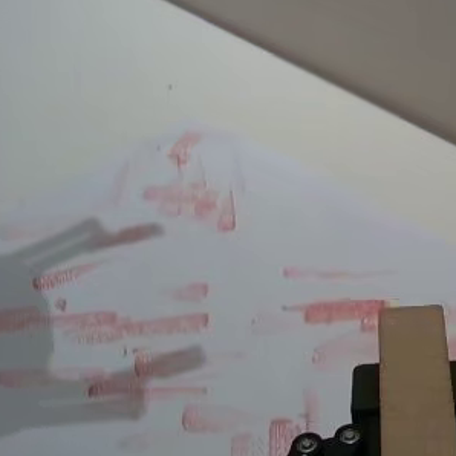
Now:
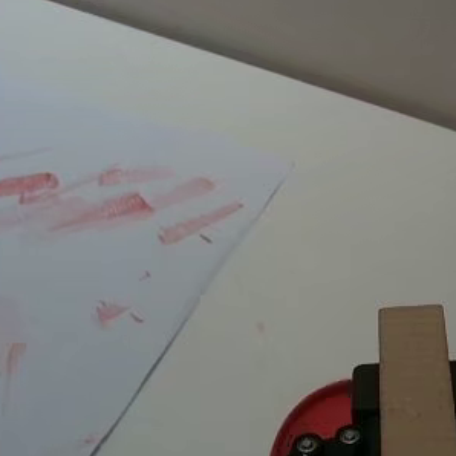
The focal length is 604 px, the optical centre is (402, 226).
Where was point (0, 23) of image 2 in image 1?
[331, 131]
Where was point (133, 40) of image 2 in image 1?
[450, 163]
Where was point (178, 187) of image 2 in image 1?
out of view
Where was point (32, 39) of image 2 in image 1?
[360, 150]
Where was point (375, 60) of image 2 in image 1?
out of view
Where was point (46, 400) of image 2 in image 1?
out of view
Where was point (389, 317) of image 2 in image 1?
moved
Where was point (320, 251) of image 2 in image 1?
out of view
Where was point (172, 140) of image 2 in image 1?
out of view
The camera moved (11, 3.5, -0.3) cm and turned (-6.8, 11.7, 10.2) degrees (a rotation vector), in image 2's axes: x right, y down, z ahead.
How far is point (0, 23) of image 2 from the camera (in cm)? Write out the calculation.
Match in image 1: (331, 131)
Lens distortion: too large to triangulate
Estimated depth ≈ 36.6 cm
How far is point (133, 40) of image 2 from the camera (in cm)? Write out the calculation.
Match in image 1: (450, 163)
Lens distortion: small
Corrected for the turn = (450, 163) rotated by (6.8, -11.7, -10.2) degrees = (308, 92)
Disparity in x = 308 − 133 = 175 px
Pixels from centre = 308 − 402 = -94 px
Depth = (focal length × move right − pixels from centre × move ahead) ÷ disparity = (604 × 11 − (-94) × (-0.3)) ÷ 175 = (6644 − 28.2) ÷ 175 = 6615.8 ÷ 175 = 37.8 cm
